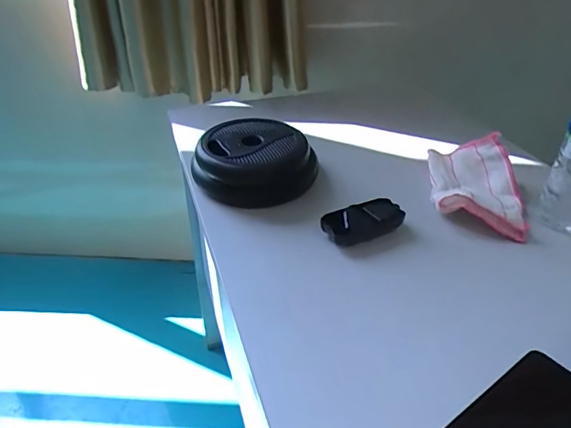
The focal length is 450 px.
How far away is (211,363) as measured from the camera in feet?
4.45

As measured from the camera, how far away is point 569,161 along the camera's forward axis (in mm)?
572

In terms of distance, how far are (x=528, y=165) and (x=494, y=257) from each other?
0.951 ft

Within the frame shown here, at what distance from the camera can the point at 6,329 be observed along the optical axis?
1.46 m

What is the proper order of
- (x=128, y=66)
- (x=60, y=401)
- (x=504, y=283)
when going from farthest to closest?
(x=60, y=401) → (x=128, y=66) → (x=504, y=283)

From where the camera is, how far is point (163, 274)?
1572mm

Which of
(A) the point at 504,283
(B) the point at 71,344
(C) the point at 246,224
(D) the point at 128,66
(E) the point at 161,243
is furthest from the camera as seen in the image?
(E) the point at 161,243

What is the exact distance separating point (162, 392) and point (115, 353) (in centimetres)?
20.2

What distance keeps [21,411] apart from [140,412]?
306mm

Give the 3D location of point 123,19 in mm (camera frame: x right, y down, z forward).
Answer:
(-348, -418, 969)

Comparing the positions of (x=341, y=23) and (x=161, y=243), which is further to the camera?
(x=161, y=243)

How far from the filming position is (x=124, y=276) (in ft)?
5.09

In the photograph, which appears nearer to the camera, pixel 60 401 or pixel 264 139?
pixel 264 139

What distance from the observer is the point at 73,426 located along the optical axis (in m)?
1.15

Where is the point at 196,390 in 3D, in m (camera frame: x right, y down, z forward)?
(-0.254, 0.504, 1.293)

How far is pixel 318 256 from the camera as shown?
23.78 inches

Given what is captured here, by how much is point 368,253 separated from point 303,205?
153mm

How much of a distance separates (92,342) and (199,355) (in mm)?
349

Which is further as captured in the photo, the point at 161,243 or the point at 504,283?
the point at 161,243

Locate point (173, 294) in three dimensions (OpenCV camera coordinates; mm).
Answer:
(-369, 267, 1497)

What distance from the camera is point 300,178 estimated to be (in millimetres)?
685

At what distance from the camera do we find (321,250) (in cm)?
60.1

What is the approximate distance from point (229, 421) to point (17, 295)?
2.800ft
